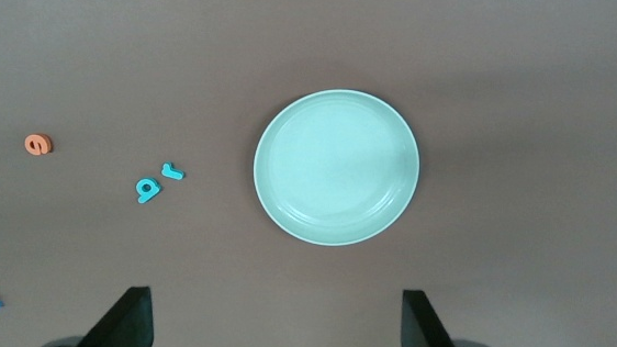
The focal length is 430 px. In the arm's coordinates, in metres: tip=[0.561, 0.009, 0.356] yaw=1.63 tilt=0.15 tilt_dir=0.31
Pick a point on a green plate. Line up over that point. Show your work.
Green plate: at (337, 168)
Spot straight below the gripper: (284, 119)
Gap right in the picture ≈ 0.063 m
Gap up in the picture ≈ -0.069 m
Picture right, in the arm's axes = (cos(yaw), sin(yaw)) = (cos(1.63), sin(1.63)) = (-0.059, 0.998)
Picture up, in the arm's axes = (-sin(yaw), cos(yaw)) = (-0.998, -0.059)
Move = gap right · picture right + gap up · picture up = 0.063 · (-0.059, 0.998) + (-0.069) · (-0.998, -0.059) = (0.065, 0.067) m
Goal = tip + move = (0.561, 0.009) + (0.065, 0.067) = (0.626, 0.076) m
Length of the move = √(0.065² + 0.067²) = 0.093 m
Lined up already (within 0.02 m)? 0.093 ≥ 0.02, so no
